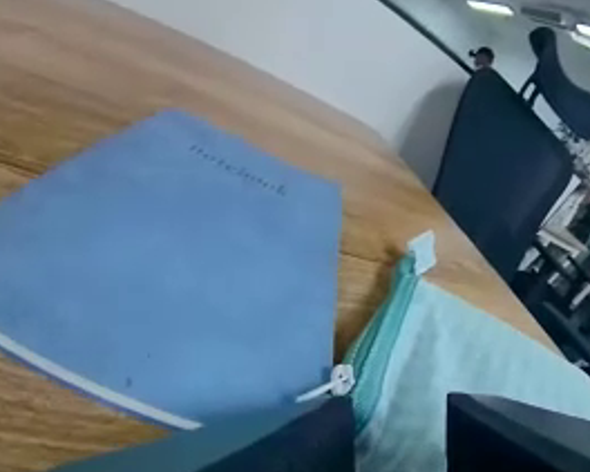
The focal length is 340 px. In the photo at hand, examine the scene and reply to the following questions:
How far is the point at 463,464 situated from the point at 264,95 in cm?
46.0

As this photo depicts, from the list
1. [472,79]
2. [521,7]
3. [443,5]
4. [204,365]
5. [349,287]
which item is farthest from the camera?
[443,5]

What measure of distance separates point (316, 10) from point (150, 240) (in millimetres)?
526

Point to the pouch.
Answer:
(486, 372)

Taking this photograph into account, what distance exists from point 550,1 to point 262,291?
5.479 metres

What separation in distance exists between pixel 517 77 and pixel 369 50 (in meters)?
4.823

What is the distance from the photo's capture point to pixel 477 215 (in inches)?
27.33

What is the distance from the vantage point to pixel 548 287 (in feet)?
3.879

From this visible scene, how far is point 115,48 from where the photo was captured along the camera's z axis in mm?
331

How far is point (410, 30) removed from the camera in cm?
54.1

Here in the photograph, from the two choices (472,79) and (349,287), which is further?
(472,79)

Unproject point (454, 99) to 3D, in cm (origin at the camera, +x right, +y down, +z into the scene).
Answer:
(33.3, -30.4, 64.2)

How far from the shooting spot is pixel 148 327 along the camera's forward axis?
0.124 meters

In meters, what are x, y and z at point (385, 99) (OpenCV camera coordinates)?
(0.171, -0.278, 0.635)

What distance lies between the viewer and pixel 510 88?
0.578 meters

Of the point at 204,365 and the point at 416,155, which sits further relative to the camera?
the point at 416,155

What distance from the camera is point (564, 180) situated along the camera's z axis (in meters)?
0.751

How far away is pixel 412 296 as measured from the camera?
183mm
